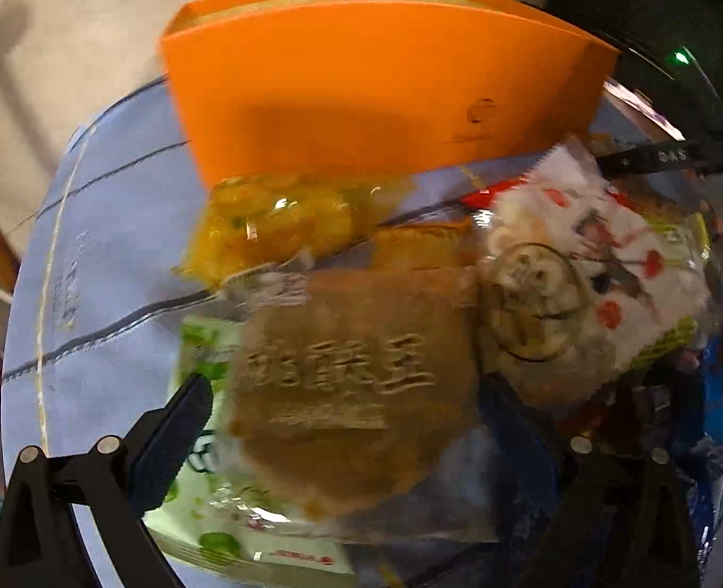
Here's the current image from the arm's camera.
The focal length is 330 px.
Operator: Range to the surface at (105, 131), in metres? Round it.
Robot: About 0.25 m.
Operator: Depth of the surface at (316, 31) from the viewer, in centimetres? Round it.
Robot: About 10 cm.
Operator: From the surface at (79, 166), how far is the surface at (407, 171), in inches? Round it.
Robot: About 13 in.
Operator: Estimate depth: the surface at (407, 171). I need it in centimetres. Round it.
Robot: About 20 cm.
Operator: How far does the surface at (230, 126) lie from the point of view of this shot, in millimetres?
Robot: About 126 mm.
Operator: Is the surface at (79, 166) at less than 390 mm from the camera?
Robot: Yes.
